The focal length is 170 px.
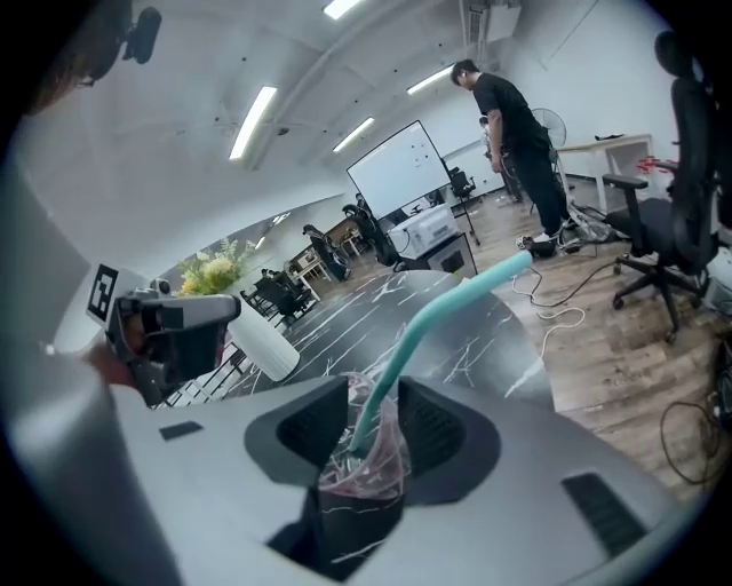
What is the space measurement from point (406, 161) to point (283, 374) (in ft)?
8.366

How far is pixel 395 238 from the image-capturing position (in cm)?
125.7

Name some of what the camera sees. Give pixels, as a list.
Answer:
- clear cup (366, 470)
- teal straw (440, 303)

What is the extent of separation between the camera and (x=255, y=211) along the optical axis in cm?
307.2

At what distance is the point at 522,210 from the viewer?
6.808 ft

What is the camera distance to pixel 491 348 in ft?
0.591

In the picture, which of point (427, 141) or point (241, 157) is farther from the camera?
point (241, 157)

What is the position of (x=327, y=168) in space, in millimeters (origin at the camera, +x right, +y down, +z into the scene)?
(-1414, -3929, 4777)

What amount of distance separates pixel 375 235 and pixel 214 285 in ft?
5.948

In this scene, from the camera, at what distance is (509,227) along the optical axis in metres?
1.889

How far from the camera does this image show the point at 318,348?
1.319 feet

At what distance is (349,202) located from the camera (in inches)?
202.01

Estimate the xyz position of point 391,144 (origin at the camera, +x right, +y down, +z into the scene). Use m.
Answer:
(0.263, -1.925, 1.861)

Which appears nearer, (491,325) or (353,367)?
(491,325)

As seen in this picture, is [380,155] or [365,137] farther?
[365,137]

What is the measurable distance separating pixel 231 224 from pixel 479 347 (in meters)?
4.024

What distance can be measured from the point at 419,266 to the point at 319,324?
99.0cm

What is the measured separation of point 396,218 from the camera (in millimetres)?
3287
